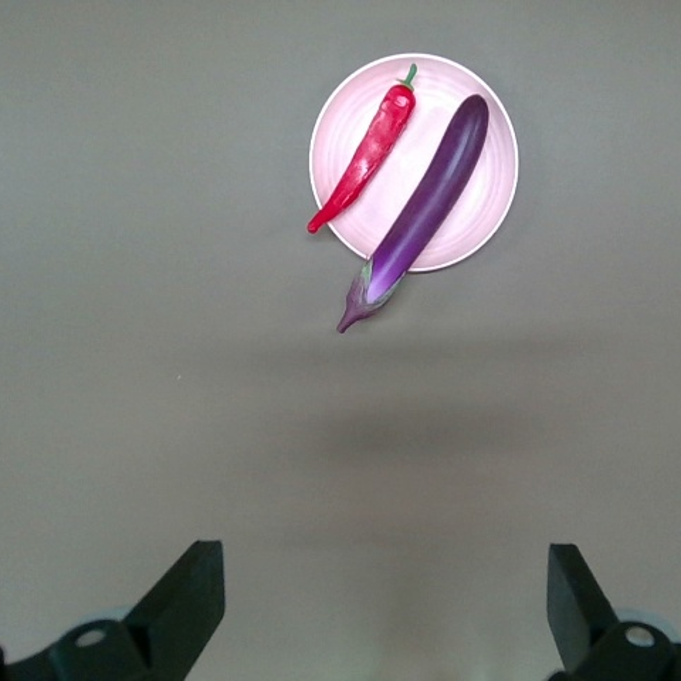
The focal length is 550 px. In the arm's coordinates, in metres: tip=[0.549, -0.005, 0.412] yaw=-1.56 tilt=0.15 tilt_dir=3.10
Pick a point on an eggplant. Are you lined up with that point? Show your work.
Eggplant: pixel (441, 185)
Going straight down, the gripper lands at: (415, 311)
Offset right in the picture: about 0.028 m
Offset up in the picture: about 0.124 m
Picture right, in the arm's axes = (cos(yaw), sin(yaw)) = (cos(-1.56), sin(-1.56)) = (0.011, -1.000)
Picture up, in the arm's axes = (-sin(yaw), cos(yaw)) = (1.000, 0.011)
Move = offset right * picture right + offset up * picture up = 0.028 * (0.011, -1.000) + 0.124 * (1.000, 0.011) = (0.124, -0.027) m
Target = tip + move = (0.549, -0.005) + (0.124, -0.027) = (0.673, -0.032) m
Length of the move = sqrt(0.124^2 + (-0.027)^2) = 0.127 m
Lined up (within 0.02 m)? 0.127 >= 0.02, so no
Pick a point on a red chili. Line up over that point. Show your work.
Red chili: pixel (388, 124)
Going straight down, the gripper lands at: (415, 311)
Offset right in the picture: about -0.021 m
Offset up in the picture: about 0.181 m
Picture right, in the arm's axes = (cos(yaw), sin(yaw)) = (cos(-1.56), sin(-1.56)) = (0.011, -1.000)
Picture up, in the arm's axes = (-sin(yaw), cos(yaw)) = (1.000, 0.011)
Move = offset right * picture right + offset up * picture up = -0.021 * (0.011, -1.000) + 0.181 * (1.000, 0.011) = (0.181, 0.023) m
Target = tip + move = (0.549, -0.005) + (0.181, 0.023) = (0.730, 0.018) m
Length of the move = sqrt(0.181^2 + 0.023^2) = 0.182 m
Lined up already (within 0.02 m)? 0.182 >= 0.02, so no
